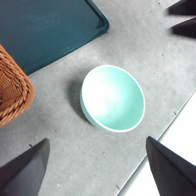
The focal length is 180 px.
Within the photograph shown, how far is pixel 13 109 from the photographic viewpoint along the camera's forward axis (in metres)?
0.230

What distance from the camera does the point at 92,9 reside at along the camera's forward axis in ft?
1.432

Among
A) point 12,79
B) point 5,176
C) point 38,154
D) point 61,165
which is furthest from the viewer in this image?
point 61,165

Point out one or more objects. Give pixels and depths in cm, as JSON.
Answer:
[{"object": "bowl", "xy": [113, 98], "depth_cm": 37.6}, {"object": "plate", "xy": [34, 28], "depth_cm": 35.1}]

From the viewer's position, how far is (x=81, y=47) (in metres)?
0.388

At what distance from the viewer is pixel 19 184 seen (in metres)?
0.085

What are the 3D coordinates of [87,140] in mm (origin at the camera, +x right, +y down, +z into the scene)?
(-19, 74, 319)

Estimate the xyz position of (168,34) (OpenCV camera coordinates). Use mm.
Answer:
(204, -182, 537)

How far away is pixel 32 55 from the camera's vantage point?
0.331 meters

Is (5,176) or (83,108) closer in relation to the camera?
(5,176)

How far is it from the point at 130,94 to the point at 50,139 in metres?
0.165

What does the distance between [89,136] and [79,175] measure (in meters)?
0.065

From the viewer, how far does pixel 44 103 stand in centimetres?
31.2

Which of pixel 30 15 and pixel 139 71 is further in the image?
pixel 139 71

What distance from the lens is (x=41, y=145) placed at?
0.109 meters

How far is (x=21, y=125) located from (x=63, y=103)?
77mm

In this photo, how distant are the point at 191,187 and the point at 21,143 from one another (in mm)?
255

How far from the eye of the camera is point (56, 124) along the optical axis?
1.010 feet
